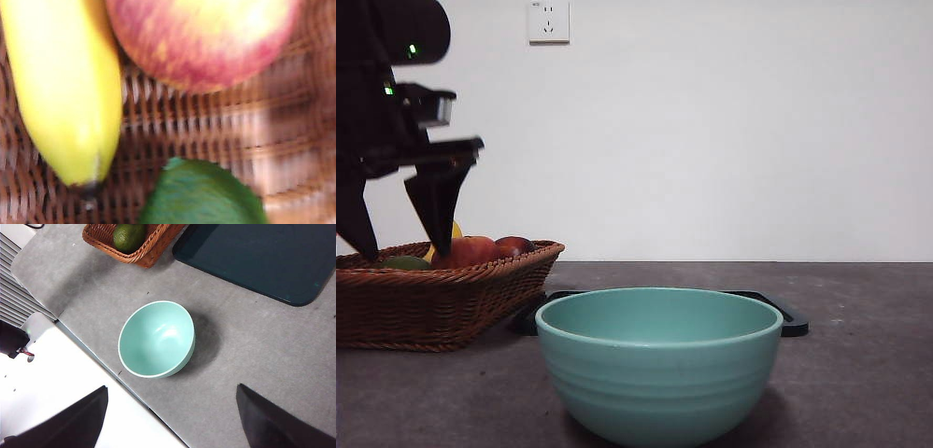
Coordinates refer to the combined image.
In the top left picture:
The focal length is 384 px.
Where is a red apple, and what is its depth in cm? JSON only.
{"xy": [202, 12], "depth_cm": 11.8}
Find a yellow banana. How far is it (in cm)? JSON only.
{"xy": [57, 58], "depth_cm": 13.8}
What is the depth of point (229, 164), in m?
0.185
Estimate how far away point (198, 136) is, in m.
0.184
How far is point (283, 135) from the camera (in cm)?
18.6
